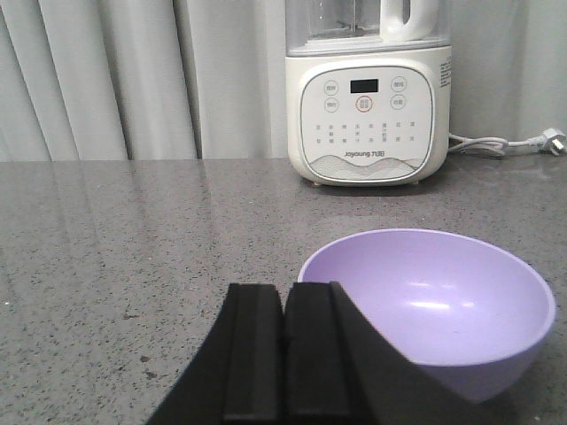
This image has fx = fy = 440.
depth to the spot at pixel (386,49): 46.9 centimetres
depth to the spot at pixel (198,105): 71.1 centimetres
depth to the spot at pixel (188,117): 73.3 centimetres
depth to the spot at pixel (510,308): 24.5 centimetres
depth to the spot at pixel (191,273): 38.6 centimetres
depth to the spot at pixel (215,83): 69.4 centimetres
